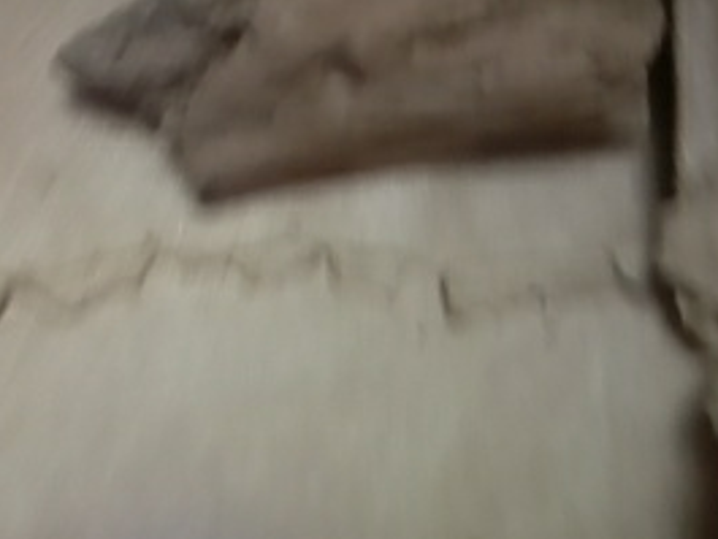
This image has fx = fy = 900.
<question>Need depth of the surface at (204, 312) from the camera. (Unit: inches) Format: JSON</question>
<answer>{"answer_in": 3.9}</answer>
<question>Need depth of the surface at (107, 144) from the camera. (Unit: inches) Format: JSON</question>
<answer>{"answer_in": 3.9}</answer>
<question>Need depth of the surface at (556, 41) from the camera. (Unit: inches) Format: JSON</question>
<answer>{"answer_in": 4.1}</answer>
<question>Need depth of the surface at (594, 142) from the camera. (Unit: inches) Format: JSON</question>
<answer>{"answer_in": 4.4}</answer>
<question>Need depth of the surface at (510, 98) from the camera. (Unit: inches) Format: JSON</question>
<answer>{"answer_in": 4.0}</answer>
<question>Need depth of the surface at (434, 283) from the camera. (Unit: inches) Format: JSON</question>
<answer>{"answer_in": 4.2}</answer>
